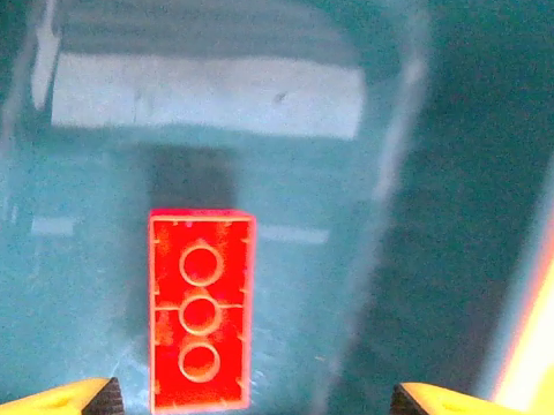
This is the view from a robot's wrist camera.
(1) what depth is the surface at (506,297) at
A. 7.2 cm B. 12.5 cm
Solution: B
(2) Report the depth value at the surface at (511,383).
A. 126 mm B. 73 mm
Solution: A
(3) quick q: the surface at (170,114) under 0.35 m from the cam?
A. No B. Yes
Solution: B
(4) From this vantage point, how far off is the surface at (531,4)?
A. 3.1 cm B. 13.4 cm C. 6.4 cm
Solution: B
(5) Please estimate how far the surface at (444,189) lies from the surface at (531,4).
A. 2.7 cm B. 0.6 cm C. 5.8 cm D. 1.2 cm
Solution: C
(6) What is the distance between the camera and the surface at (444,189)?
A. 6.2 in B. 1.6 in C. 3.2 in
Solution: A
